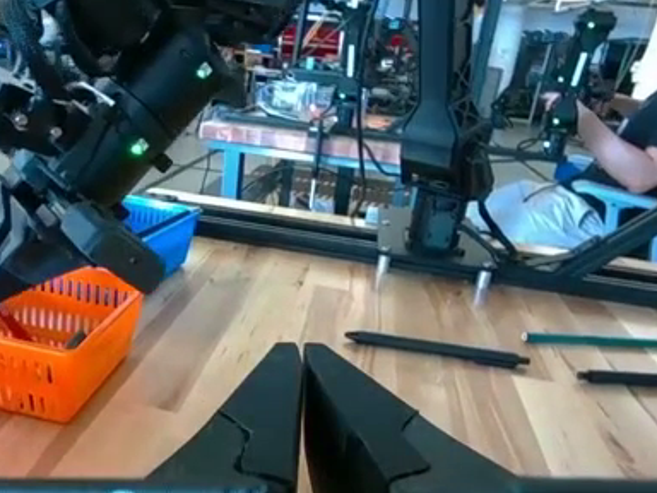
Depth-wise, which is further back, the spot at pixel x=11, y=278 or the spot at pixel x=173, y=327?
spot at pixel x=173, y=327
What is the distance between the camera and the spot at pixel x=565, y=461, in m? Number only.
0.344
camera to the spot at pixel x=355, y=456 distance pls
Measure in m. Number only.
0.070
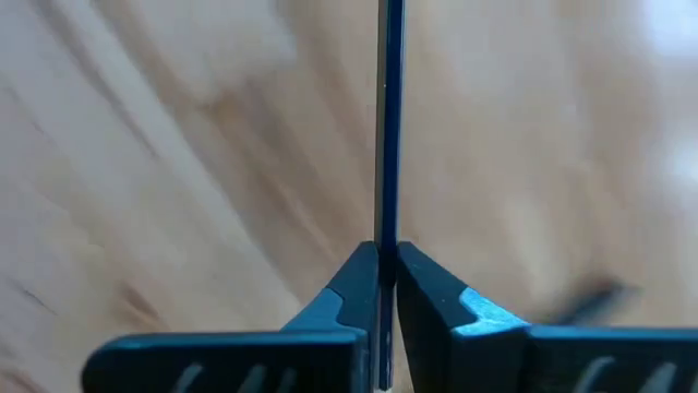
Depth-wise, which is further back, the spot at pixel x=582, y=168 or the spot at pixel x=245, y=152?
spot at pixel x=582, y=168
What is the distance between the camera and the spot at pixel x=375, y=59, in m? Number only.
0.114
camera to the spot at pixel x=170, y=109 distance pls
Measure in m. Number only.
0.106
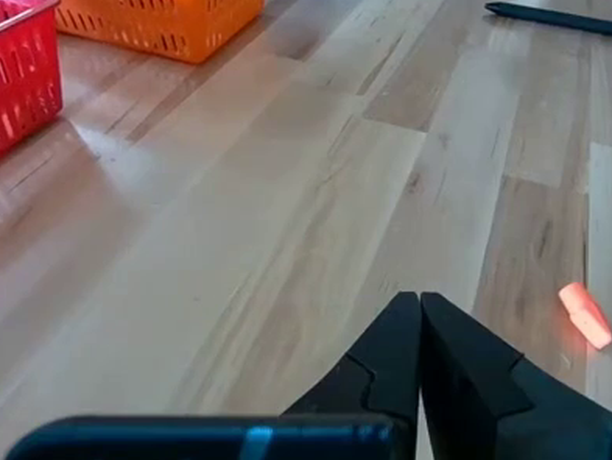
Depth-wise, which is further back, the small orange-pink eraser at x=586, y=320 or the spot at pixel x=203, y=189?
spot at pixel x=203, y=189
What is the distance between the camera and the spot at pixel x=486, y=364, in m? Number only.
0.069
camera to the spot at pixel x=520, y=244 distance pls
Measure in m. Number only.
0.211
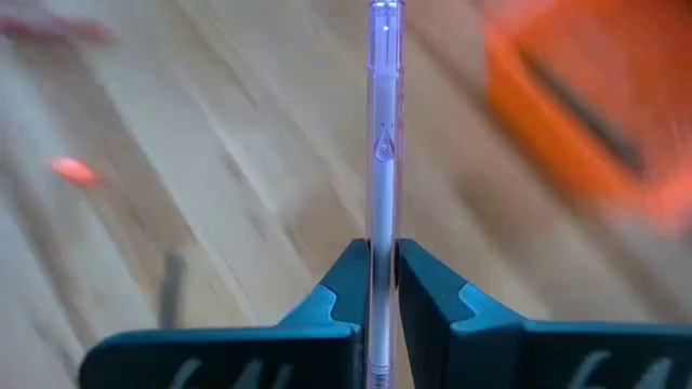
What is the distance between the camera and the spot at pixel x=236, y=99, in m? Number only.
0.226
camera to the orange bin at x=584, y=120 distance pls
Measure in m. Number only.
0.207
